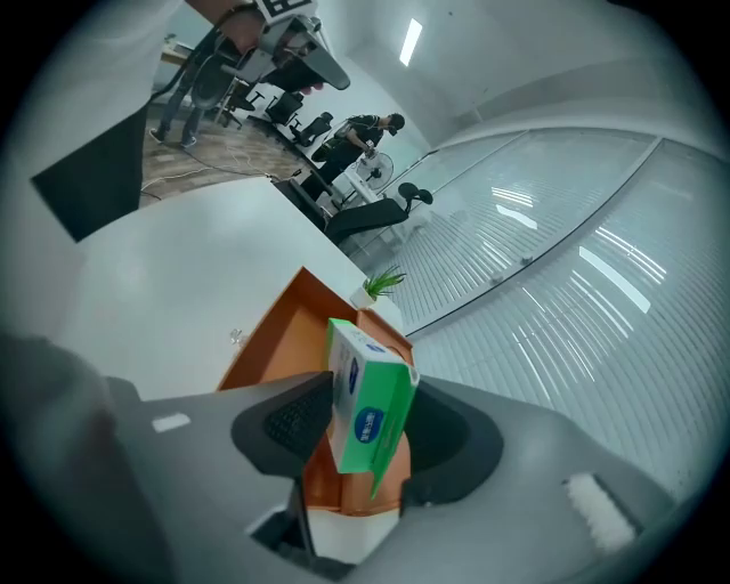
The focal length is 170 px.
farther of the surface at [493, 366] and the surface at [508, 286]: The surface at [508, 286]
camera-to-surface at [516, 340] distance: 0.320 metres
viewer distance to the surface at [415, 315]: 0.595 metres
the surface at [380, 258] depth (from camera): 1.152 metres
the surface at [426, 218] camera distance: 1.059 metres
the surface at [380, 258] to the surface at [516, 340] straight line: 0.932 metres
